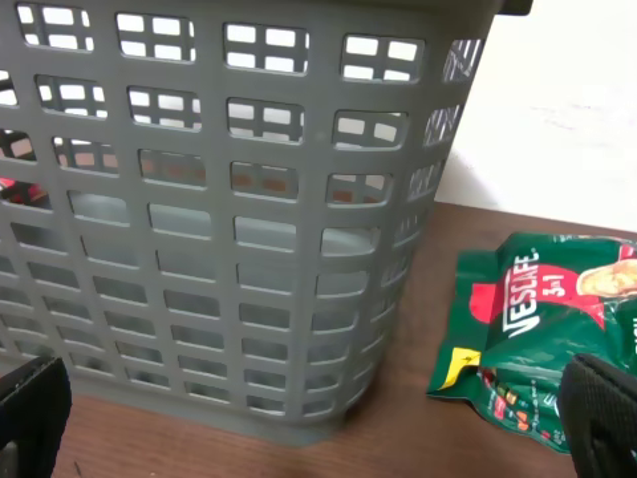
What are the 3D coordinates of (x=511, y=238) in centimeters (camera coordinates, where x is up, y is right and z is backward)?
(0.1, 19.0, -42.0)

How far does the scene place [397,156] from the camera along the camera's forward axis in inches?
5.59

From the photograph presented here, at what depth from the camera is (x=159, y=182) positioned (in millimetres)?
152

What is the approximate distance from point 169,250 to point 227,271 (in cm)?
2.4

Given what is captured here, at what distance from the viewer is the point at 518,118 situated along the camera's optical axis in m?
0.530

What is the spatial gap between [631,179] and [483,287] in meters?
0.315

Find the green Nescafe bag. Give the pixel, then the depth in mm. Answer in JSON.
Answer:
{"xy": [593, 332], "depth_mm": 263}

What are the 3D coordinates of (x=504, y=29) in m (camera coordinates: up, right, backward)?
(0.237, 0.212, -0.482)

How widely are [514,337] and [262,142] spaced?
23.4 cm

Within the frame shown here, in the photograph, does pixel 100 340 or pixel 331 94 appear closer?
pixel 331 94

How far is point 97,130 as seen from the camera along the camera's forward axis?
0.465ft

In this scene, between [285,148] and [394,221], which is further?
[394,221]

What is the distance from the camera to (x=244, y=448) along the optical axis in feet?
0.863

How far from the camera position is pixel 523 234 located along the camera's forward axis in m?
0.409

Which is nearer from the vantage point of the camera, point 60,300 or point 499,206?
point 60,300

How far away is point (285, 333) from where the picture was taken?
0.190m

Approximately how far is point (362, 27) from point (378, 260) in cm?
8.7

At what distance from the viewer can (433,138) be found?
153 mm
